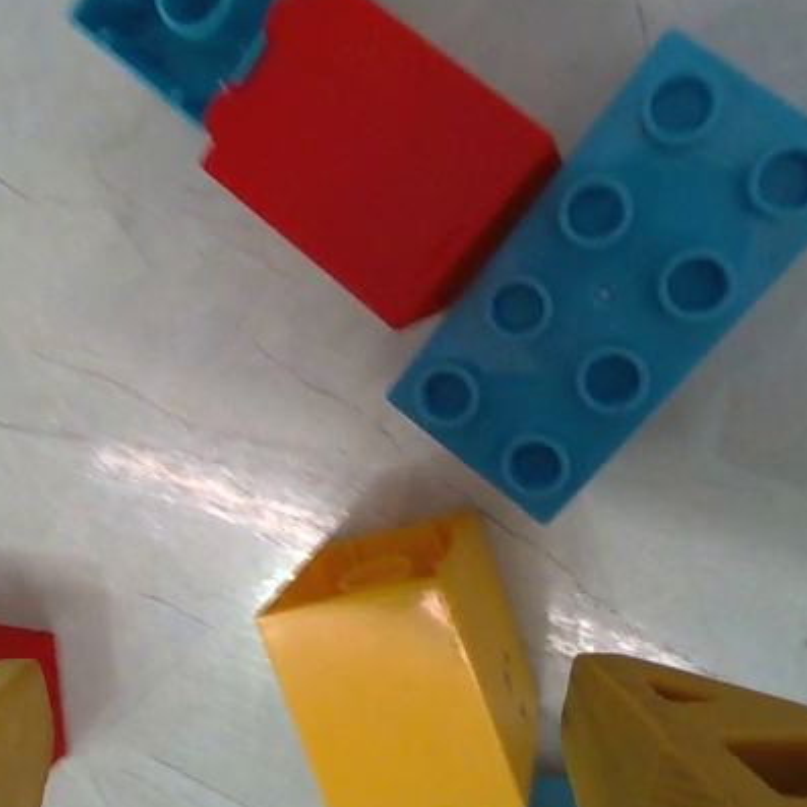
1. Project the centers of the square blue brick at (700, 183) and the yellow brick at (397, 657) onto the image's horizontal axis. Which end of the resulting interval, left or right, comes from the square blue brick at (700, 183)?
Right
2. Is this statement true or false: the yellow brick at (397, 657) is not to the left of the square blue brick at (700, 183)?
False
